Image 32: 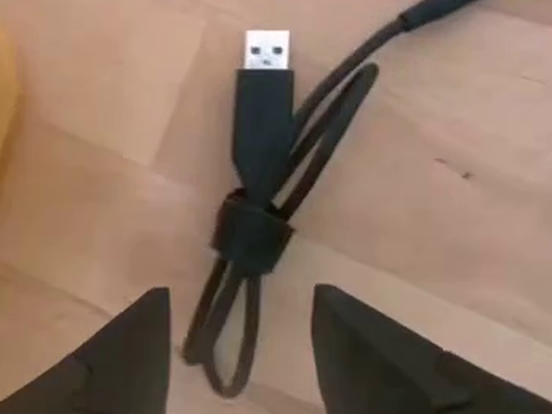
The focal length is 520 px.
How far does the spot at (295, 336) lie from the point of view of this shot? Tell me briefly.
That's 15.6 cm.
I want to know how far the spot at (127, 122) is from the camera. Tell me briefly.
About 15.3 cm.
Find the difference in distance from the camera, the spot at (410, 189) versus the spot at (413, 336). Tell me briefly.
Around 6.8 cm, I think.
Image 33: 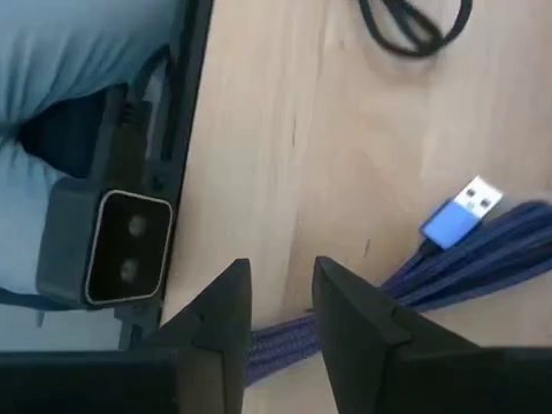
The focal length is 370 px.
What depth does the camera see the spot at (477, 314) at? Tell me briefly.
The camera is 13.8 cm from the spot at (477, 314).
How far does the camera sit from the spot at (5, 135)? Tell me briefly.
About 48.2 cm.
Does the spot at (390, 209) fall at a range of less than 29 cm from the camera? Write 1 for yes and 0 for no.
1
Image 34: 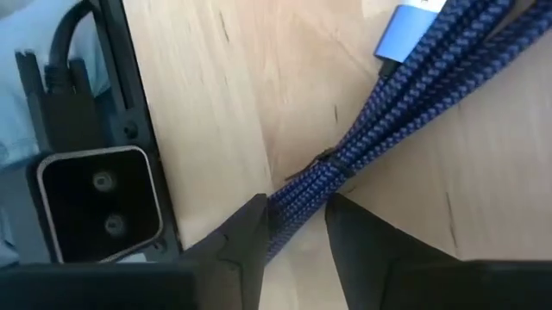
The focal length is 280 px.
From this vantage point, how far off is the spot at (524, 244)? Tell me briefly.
Close to 8.2 cm.
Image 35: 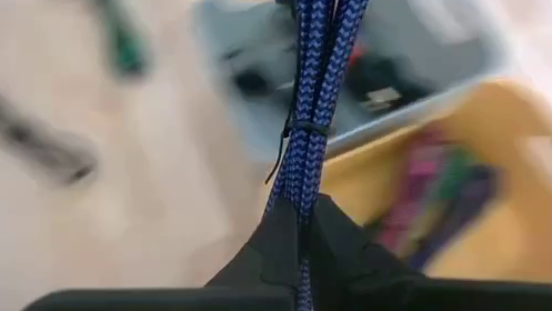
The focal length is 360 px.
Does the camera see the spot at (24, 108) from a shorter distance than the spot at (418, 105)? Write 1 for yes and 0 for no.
0
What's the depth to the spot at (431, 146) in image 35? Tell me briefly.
That's 25.5 cm.
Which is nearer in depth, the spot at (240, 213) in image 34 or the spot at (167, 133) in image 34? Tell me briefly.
Looks like the spot at (240, 213) in image 34.
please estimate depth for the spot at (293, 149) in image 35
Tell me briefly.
Estimated at 9.7 cm.
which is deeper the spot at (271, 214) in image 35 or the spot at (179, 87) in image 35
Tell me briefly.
It's the spot at (179, 87) in image 35.
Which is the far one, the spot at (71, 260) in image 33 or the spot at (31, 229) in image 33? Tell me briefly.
The spot at (31, 229) in image 33 is deeper.
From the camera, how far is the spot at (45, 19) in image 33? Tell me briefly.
It's about 45.0 cm away.
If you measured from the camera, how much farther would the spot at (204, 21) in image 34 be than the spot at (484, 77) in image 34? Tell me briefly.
by 3.4 cm
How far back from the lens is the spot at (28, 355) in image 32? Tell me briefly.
Close to 15.7 cm.
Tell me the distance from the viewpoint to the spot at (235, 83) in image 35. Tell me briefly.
Roughly 30.2 cm.
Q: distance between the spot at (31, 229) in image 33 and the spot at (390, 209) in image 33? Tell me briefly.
approx 44.0 cm
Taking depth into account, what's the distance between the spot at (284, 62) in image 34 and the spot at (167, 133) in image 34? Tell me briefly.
Just about 6.0 cm.
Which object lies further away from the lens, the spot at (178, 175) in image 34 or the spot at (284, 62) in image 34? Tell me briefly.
The spot at (178, 175) in image 34 is more distant.
